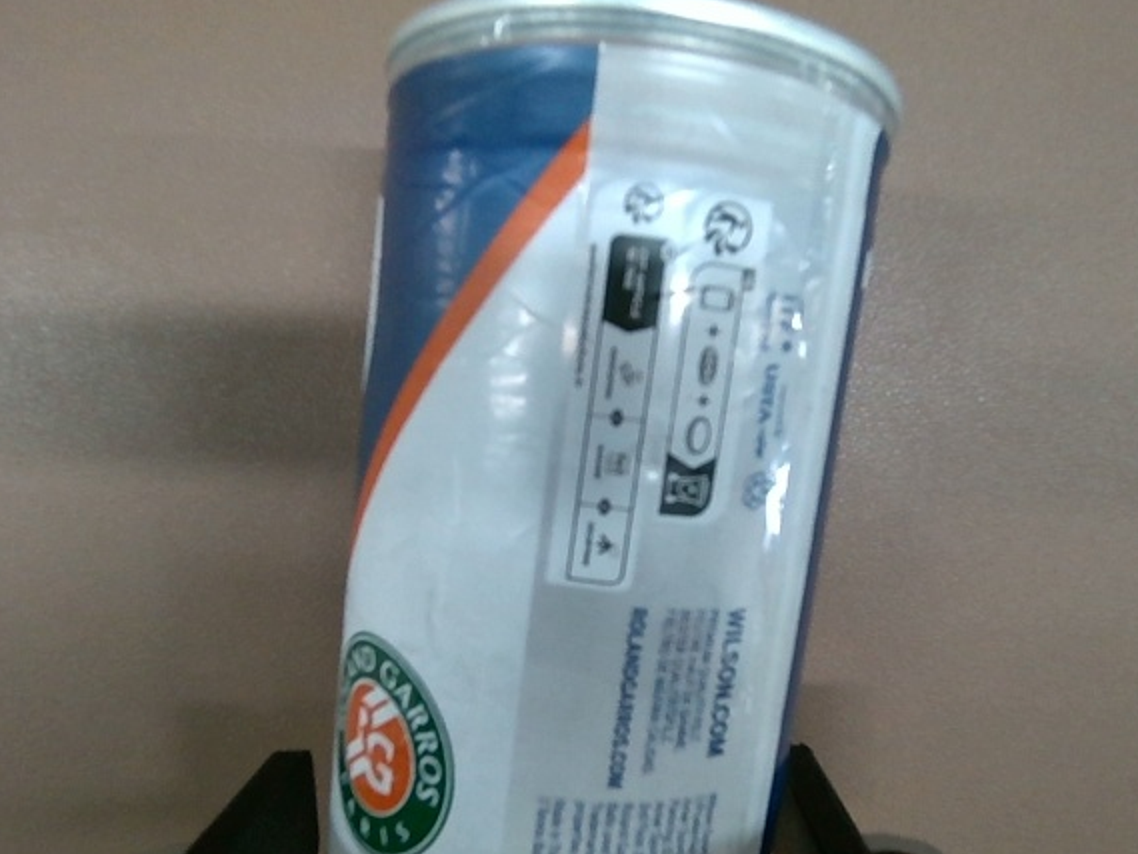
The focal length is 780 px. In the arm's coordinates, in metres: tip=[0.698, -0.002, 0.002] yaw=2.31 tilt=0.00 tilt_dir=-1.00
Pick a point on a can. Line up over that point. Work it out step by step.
Can: pixel (633, 181)
Spot straight below the gripper: (544, 755)
Gap right in the picture ≈ 0.016 m
Gap up in the picture ≈ 0.102 m
Picture right, in the arm's axes = (cos(yaw), sin(yaw)) = (cos(2.31), sin(2.31)) = (-0.674, 0.739)
Picture up, in the arm's axes = (-sin(yaw), cos(yaw)) = (-0.739, -0.674)
Move = gap right · picture right + gap up · picture up = 0.016 · (-0.674, 0.739) + 0.102 · (-0.739, -0.674) = (-0.086, -0.057) m
Target = tip + move = (0.698, -0.002) + (-0.086, -0.057) = (0.612, -0.059) m
Distance to move = √((-0.086)² + (-0.057)²) = 0.103 m
Lined up before moving (within 0.02 m)? 0.103 ≥ 0.02, so no
